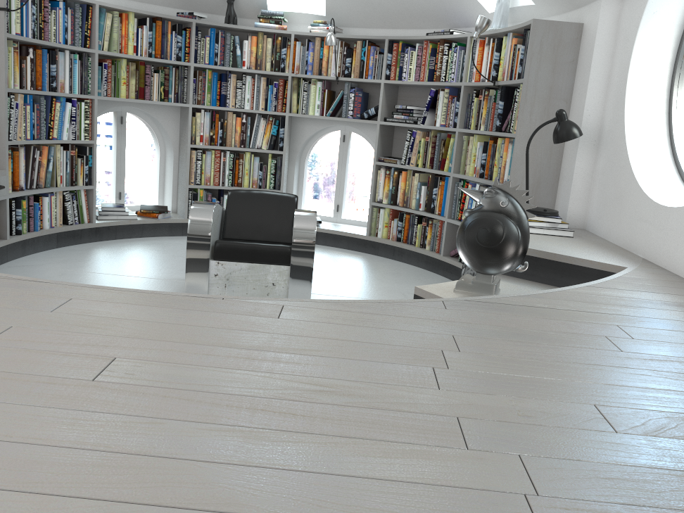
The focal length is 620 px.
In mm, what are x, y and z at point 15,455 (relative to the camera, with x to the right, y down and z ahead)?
(-541, 330, 1038)

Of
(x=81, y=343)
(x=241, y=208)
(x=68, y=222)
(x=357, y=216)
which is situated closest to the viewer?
(x=81, y=343)

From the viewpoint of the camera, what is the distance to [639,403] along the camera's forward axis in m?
1.48

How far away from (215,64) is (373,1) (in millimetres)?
1606

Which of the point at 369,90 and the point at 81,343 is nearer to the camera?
the point at 81,343

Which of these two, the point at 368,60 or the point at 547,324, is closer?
the point at 547,324

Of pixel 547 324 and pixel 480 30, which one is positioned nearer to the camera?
pixel 547 324

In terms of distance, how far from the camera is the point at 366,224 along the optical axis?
6.60 meters

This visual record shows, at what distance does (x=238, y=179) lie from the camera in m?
6.24

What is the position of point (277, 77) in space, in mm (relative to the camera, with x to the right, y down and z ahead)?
(-658, -1826, 6318)

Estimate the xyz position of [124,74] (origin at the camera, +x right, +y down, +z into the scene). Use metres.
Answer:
(-1.94, -1.62, 5.51)

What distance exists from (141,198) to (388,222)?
2044cm

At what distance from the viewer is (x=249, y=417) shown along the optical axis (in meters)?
1.24

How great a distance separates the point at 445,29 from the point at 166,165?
306cm

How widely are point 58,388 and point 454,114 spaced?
15.1 ft

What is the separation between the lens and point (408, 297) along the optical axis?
4.74 metres

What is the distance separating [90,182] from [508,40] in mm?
3670

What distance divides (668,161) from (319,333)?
2.82m

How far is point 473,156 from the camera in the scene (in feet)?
17.0

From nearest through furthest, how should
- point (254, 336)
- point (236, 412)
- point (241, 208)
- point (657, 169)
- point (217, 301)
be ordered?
point (236, 412) < point (254, 336) < point (217, 301) < point (657, 169) < point (241, 208)

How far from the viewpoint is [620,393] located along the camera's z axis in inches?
60.2

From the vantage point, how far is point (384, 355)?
163 cm

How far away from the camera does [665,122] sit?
373 centimetres
